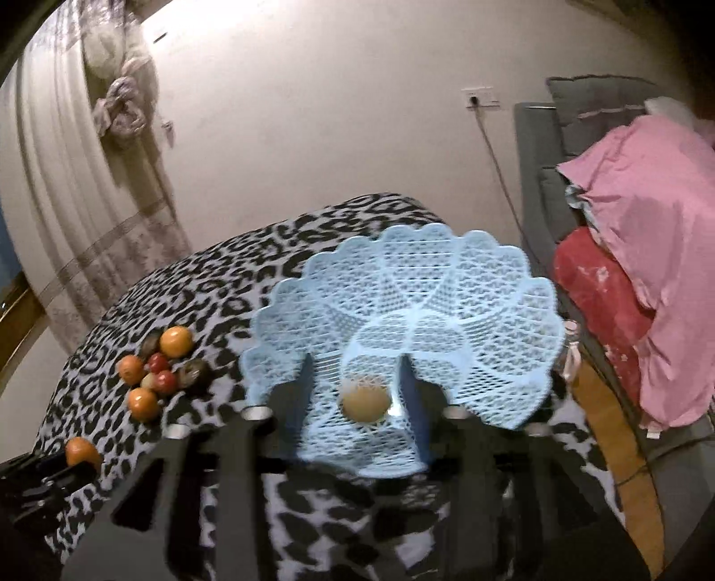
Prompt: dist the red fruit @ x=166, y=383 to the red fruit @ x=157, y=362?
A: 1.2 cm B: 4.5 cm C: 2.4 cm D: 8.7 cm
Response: B

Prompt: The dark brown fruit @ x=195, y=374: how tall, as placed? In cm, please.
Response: 2.1 cm

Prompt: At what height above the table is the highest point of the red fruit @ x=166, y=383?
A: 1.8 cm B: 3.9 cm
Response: A

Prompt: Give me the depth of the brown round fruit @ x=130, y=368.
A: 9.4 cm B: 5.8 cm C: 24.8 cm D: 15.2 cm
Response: C

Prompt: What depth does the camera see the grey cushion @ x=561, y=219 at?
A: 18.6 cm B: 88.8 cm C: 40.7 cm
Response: B

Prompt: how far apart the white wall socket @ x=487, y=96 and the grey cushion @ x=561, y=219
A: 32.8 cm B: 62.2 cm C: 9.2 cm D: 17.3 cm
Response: B

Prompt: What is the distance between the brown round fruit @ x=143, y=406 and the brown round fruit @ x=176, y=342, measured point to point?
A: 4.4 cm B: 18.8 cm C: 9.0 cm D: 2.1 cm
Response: C

